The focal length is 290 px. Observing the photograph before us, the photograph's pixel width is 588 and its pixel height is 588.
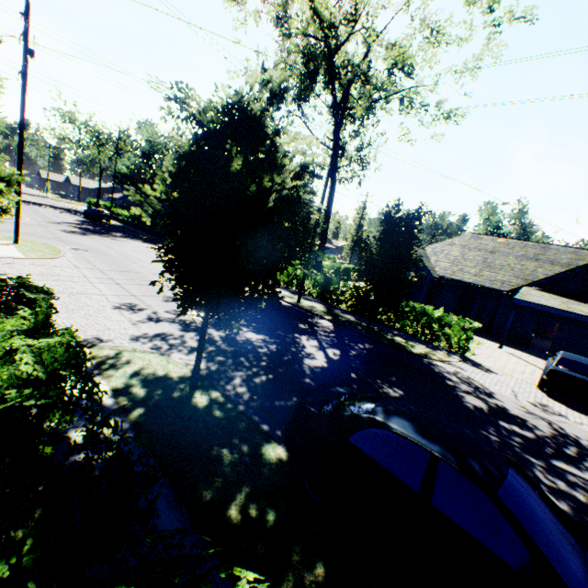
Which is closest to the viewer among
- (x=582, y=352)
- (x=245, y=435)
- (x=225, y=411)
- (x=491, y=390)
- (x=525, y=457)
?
(x=245, y=435)

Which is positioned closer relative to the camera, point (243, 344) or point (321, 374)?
point (321, 374)

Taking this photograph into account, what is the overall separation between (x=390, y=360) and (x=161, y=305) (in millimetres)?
9364

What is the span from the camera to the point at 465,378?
11367 millimetres

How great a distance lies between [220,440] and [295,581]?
2.36m

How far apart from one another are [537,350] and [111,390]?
25411 mm

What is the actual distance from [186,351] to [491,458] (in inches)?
286

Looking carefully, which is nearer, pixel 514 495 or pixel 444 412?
pixel 514 495

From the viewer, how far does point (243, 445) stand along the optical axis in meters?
5.18

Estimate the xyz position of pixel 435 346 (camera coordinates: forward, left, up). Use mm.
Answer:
(14828, -7159, -2664)

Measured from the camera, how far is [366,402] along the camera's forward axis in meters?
4.68

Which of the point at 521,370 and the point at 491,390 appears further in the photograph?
the point at 521,370

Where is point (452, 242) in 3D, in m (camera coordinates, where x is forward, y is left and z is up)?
(27.09, -14.61, 4.78)

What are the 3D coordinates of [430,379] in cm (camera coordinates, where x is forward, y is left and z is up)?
(1045, -485, -305)

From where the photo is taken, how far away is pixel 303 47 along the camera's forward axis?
738 inches

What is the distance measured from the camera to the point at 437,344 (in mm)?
15281

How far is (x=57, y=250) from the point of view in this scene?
16828mm

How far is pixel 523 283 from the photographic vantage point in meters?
21.4

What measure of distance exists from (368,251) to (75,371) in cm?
1194

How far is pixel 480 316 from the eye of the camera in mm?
22516

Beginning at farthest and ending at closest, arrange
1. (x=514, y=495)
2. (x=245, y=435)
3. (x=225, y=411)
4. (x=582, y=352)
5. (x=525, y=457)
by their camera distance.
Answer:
(x=582, y=352)
(x=525, y=457)
(x=225, y=411)
(x=245, y=435)
(x=514, y=495)

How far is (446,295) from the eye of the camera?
24078mm

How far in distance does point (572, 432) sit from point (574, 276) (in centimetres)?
1516
